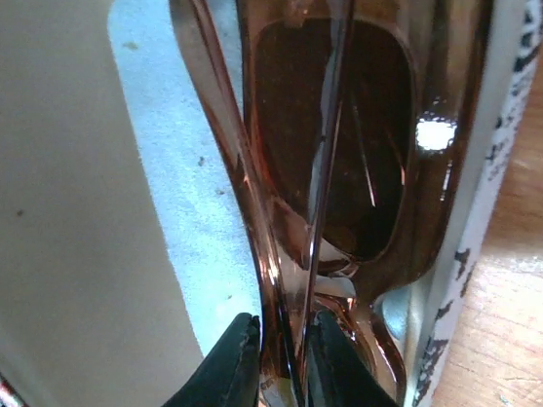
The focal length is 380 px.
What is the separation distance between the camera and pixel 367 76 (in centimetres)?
8.1

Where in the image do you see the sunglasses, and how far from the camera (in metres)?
(357, 138), 0.089 metres

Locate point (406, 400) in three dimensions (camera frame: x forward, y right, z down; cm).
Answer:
(11.9, 4.2, 6.2)

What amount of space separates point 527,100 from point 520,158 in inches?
0.41

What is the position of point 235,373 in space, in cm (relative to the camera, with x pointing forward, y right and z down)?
(6.4, -0.6, 2.8)

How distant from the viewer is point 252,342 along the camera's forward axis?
79mm

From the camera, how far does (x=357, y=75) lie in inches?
3.23

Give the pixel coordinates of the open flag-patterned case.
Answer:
(504,158)

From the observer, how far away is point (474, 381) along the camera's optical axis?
10.2cm

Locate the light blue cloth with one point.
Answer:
[181,177]

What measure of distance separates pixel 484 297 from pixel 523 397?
0.032 meters

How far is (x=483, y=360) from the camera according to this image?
0.096m

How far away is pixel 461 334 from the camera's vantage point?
96 mm

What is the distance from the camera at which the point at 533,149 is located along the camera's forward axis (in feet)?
0.214

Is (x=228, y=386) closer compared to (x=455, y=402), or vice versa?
(x=228, y=386)

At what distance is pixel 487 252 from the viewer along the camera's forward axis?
8.0 centimetres

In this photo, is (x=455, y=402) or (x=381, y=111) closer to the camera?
(x=381, y=111)

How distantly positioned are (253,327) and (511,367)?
0.065 metres
